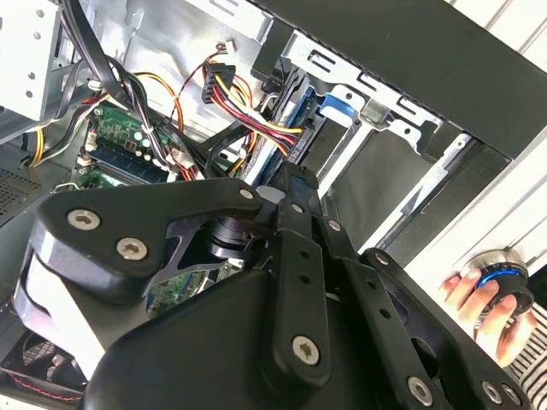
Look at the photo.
Straight-line distance, the spot at (x=123, y=100) to the case at (x=410, y=50): 19.7 centimetres.
The spot at (x=152, y=113) and the spot at (x=334, y=301) sit about 23.6 centimetres from each other.
The case at (x=410, y=50) lies at roughly 13.9 centimetres from the camera.
Judging by eye, the spot at (x=123, y=100) is 24.6 centimetres from the camera.
